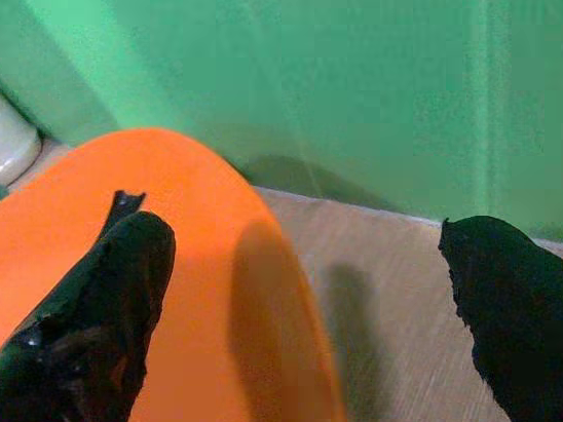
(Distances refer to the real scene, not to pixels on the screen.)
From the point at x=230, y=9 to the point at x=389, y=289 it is 13.7 cm.
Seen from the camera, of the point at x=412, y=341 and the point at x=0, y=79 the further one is the point at x=0, y=79.
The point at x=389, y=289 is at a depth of 18.9 cm.
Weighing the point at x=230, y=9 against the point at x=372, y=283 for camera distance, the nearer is the point at x=230, y=9.
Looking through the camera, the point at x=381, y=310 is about 18.3 cm away.
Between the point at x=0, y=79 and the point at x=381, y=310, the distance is 41.0 cm.
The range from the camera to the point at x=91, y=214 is 18.9 cm.
